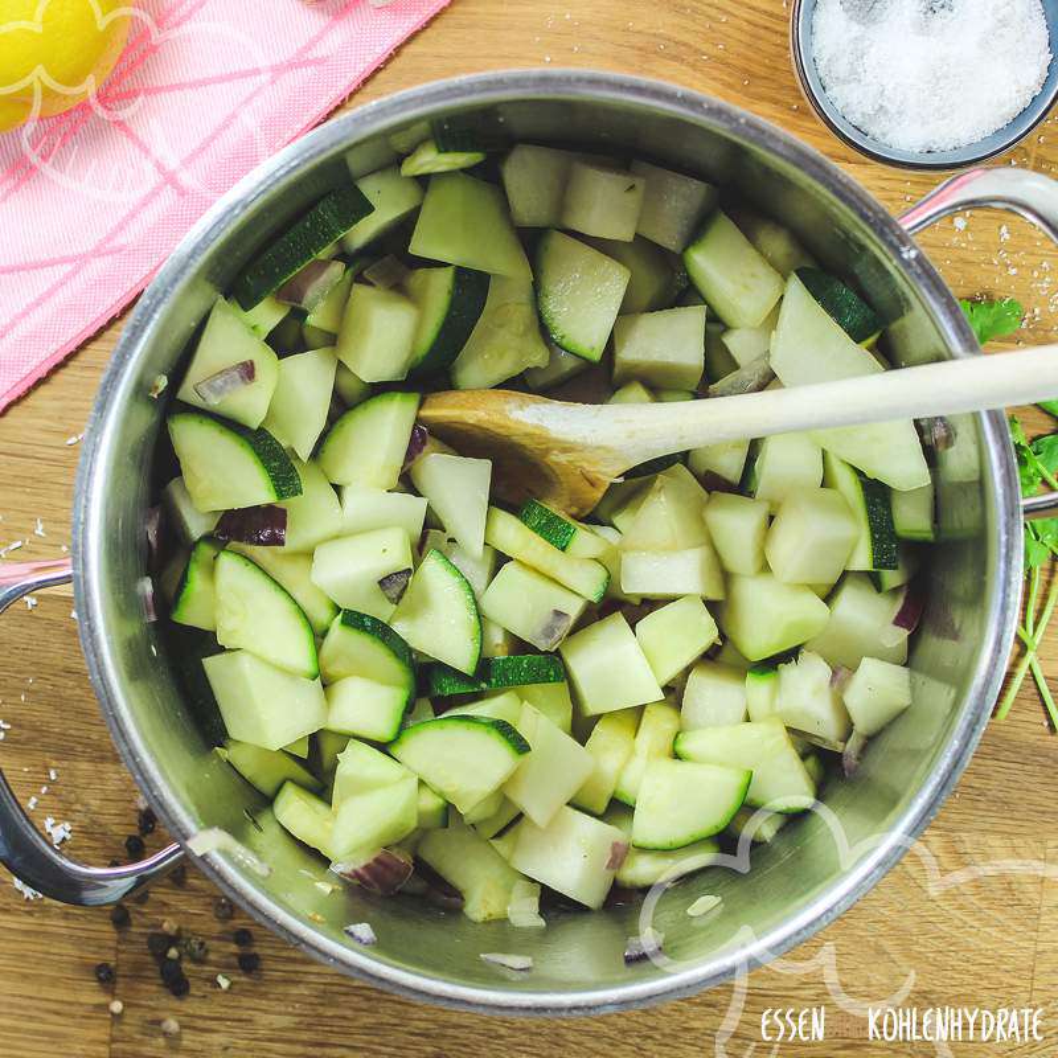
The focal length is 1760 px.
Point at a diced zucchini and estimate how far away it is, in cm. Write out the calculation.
Position in the image: (462, 755)
Edge pixels: (389, 750), (520, 759)
Apparent size = √((520 − 389)² + (759 − 750)²) = 131 px
Physical size ≈ 3.6 cm
Distance = focal length × physical size / apparent size = 1760 × 3.6 / 131 = 48.4 cm
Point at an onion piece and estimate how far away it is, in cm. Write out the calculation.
Position in the image: (378, 872)
Edge pixels: (331, 869), (411, 869)
Apparent size = 411 − 331 = 80 px
Physical size ≈ 2.3 cm
Distance = focal length × physical size / apparent size = 1760 × 2.3 / 80 = 50.6 cm
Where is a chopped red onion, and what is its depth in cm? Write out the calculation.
Position in the image: (254, 525)
Edge pixels: (213, 530), (286, 525)
Apparent size = √((286 − 213)² + (530 − 525)²) = 73 px
Physical size ≈ 2.0 cm
Distance = focal length × physical size / apparent size = 1760 × 2.0 / 73 = 48.2 cm
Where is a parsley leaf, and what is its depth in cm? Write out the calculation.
Position in the image: (993, 318)
Edge pixels: (967, 318), (1022, 318)
Apparent size = 1022 − 967 = 55 px
Physical size ≈ 1.6 cm
Distance = focal length × physical size / apparent size = 1760 × 1.6 / 55 = 51.2 cm
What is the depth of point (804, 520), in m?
0.494
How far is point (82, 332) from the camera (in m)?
0.525
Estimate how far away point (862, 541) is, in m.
0.498
